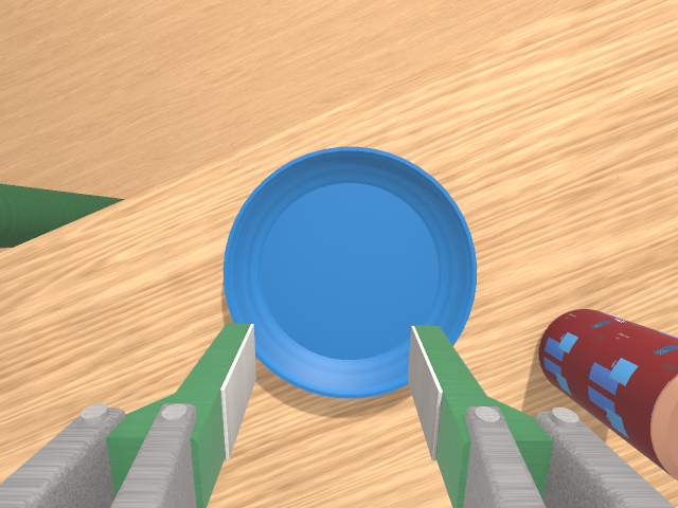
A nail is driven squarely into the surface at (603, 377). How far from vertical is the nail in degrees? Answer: 90
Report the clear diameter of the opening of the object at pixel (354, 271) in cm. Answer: 17.5
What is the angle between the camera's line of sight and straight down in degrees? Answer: 4
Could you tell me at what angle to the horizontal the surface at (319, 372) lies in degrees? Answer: 34
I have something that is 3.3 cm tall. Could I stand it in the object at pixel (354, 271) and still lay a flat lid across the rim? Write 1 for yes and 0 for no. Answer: 0
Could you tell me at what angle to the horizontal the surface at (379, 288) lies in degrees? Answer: 0
